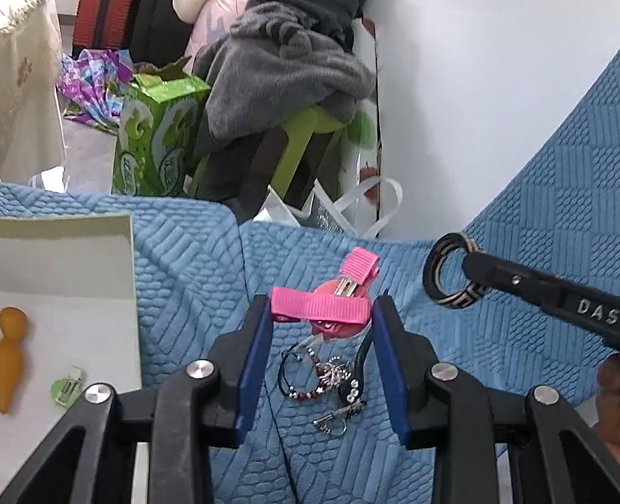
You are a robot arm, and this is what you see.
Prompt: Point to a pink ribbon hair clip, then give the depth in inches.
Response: x=320, y=305, 4.7 in

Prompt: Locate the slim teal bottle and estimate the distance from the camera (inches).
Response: No slim teal bottle in view

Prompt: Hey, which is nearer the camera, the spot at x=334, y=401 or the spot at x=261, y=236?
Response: The spot at x=334, y=401

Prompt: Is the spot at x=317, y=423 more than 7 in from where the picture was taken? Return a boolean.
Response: True

